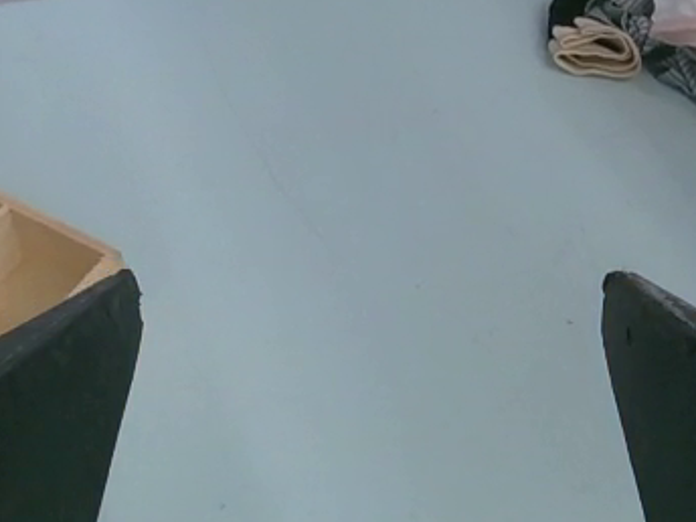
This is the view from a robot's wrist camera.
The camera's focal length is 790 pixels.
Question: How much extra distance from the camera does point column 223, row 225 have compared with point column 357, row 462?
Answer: 8.8 cm

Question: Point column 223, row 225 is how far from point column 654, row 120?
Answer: 39.1 cm

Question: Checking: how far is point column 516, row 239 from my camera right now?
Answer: 57.8 cm

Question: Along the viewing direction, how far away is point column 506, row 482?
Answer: 46.7 cm

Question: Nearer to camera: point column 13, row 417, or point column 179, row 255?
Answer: point column 13, row 417

